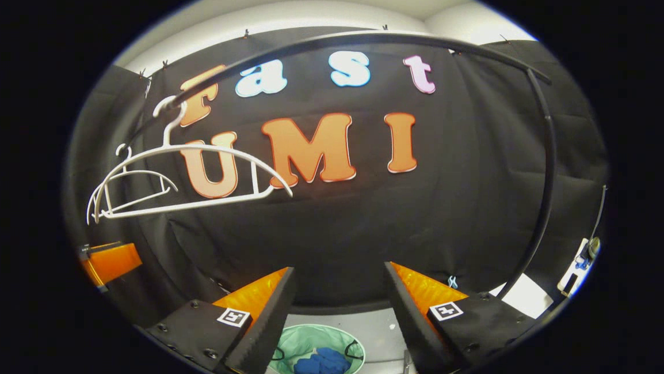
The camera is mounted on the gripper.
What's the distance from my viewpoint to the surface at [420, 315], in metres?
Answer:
0.063
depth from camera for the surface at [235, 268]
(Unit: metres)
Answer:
0.865
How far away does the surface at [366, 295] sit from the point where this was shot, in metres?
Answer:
1.073
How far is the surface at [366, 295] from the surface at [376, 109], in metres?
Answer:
1.308
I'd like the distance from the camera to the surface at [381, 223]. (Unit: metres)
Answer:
0.878
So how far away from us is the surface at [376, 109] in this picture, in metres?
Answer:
0.763
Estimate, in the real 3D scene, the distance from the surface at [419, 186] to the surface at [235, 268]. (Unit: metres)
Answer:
1.142
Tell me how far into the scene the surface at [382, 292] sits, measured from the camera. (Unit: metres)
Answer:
1.048
